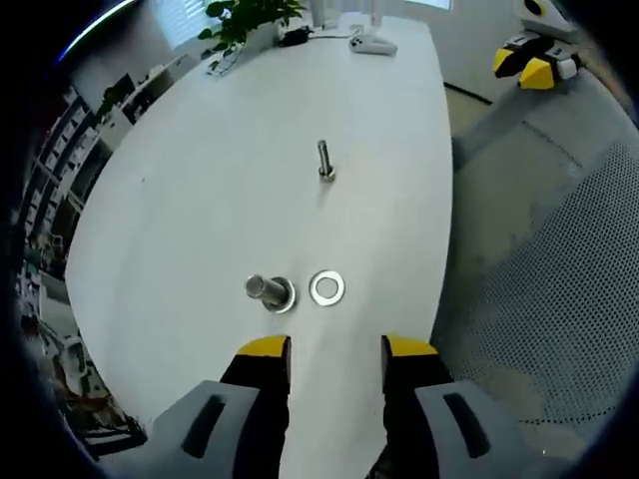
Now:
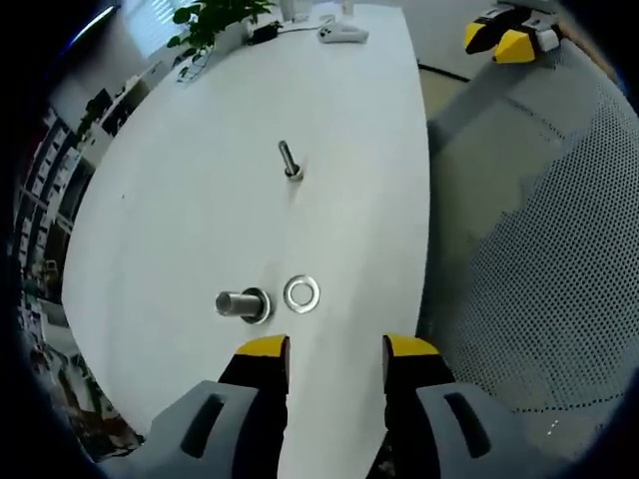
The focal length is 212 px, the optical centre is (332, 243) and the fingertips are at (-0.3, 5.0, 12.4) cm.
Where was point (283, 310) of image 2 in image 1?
[306, 302]
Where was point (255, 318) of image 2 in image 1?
[278, 307]
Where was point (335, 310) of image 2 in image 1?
[357, 307]
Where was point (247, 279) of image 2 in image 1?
[274, 269]
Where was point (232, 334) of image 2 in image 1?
[250, 323]
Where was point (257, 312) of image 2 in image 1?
[281, 301]
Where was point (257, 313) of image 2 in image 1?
[281, 302]
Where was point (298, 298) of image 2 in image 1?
[322, 292]
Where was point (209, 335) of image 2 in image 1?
[224, 325]
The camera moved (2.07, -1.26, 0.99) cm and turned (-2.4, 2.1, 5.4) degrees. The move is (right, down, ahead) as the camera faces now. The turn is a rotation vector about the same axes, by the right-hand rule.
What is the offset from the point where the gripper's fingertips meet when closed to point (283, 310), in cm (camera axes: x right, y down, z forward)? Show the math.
Same point in image 1: (306, 302)
Lens distortion: too large to triangulate
Estimated depth ~ 20.3 cm
Right of the camera ~ -5.0 cm
Down from the camera ~ 6.8 cm
From the fingertips = (right, down, depth) - fingertips = (-5.0, 6.8, 20.3) - (-0.3, 5.0, 12.4) = (-4.7, 1.8, 7.9) cm
Between the fingers? no
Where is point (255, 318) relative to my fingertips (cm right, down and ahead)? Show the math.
Same point in image 1: (278, 307)
Lens distortion: too large to triangulate
Estimated depth ~ 19.5 cm
Right of the camera ~ -7.8 cm
Down from the camera ~ 7.6 cm
From the fingertips = (right, down, depth) - fingertips = (-7.8, 7.6, 19.5) - (-0.3, 5.0, 12.4) = (-7.5, 2.6, 7.1) cm
Between the fingers? no
